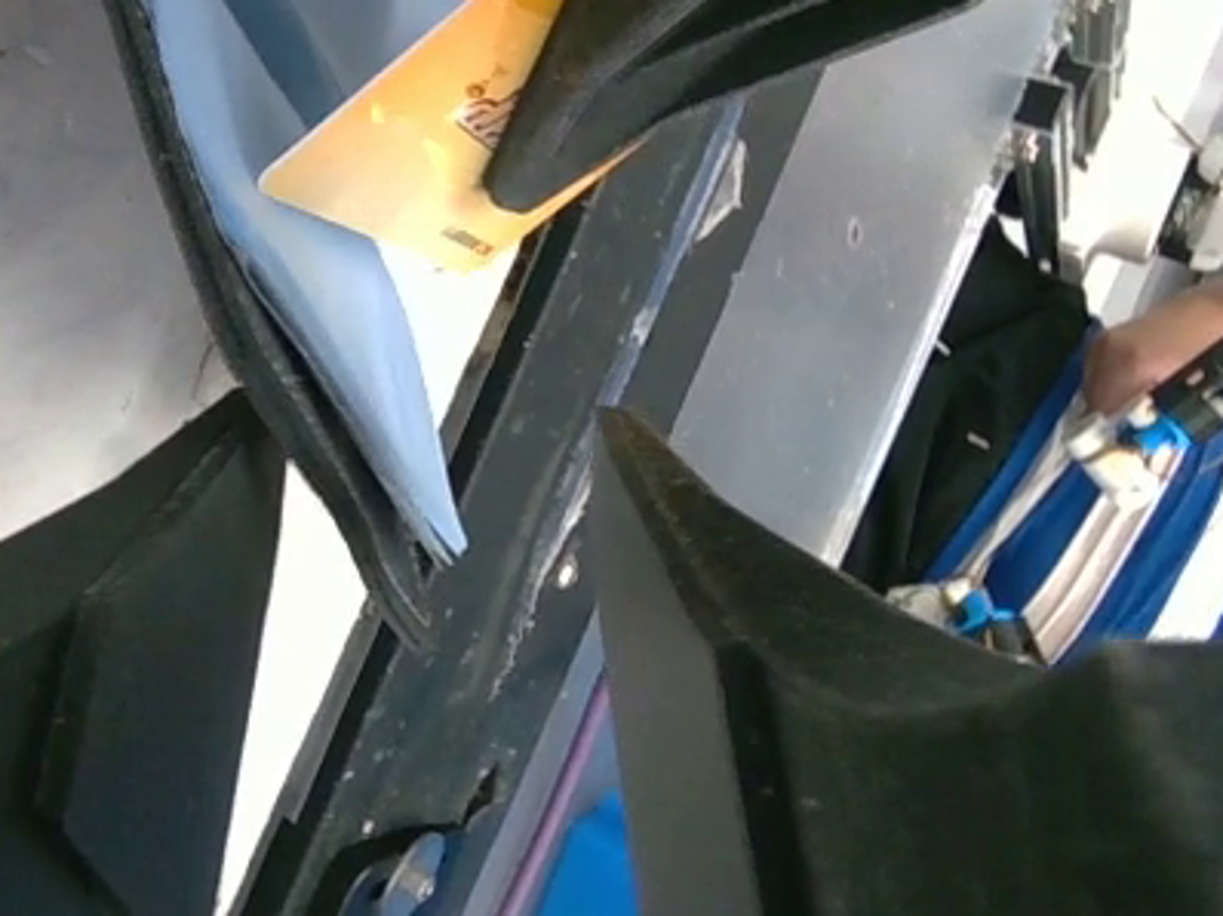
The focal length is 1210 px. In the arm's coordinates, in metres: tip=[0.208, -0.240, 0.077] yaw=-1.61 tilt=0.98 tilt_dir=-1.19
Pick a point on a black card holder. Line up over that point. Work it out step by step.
Black card holder: pixel (290, 394)
Going straight down, the gripper lands at: (338, 396)
Offset right in the picture ≈ -0.008 m
Offset up in the picture ≈ 0.005 m
Picture right, in the arm's axes = (cos(yaw), sin(yaw)) = (cos(-1.61), sin(-1.61)) = (-0.039, -0.999)
Picture up, in the arm's axes = (-sin(yaw), cos(yaw)) = (0.999, -0.039)
Move = offset right × picture right + offset up × picture up = -0.008 × (-0.039, -0.999) + 0.005 × (0.999, -0.039) = (0.005, 0.008) m
Target = tip + move = (0.208, -0.240) + (0.005, 0.008) = (0.213, -0.232) m
Distance to move = √(0.005² + 0.008²) = 0.009 m
Lined up to begin with (within 0.02 m)? 0.009 < 0.02, so yes
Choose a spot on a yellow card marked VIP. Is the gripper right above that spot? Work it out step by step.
Yellow card marked VIP: pixel (391, 164)
Going straight down, the gripper lands at: (338, 396)
Offset right in the picture ≈ 0.023 m
Offset up in the picture ≈ 0.022 m
Picture right, in the arm's axes = (cos(yaw), sin(yaw)) = (cos(-1.61), sin(-1.61)) = (-0.039, -0.999)
Picture up, in the arm's axes = (-sin(yaw), cos(yaw)) = (0.999, -0.039)
Move = offset right × picture right + offset up × picture up = 0.023 × (-0.039, -0.999) + 0.022 × (0.999, -0.039) = (0.021, -0.024) m
Target = tip + move = (0.208, -0.240) + (0.021, -0.024) = (0.229, -0.264) m
Distance to move = √(0.021² + (-0.024)²) = 0.032 m
Lined up (within 0.02 m)? 0.032 ≥ 0.02, so no
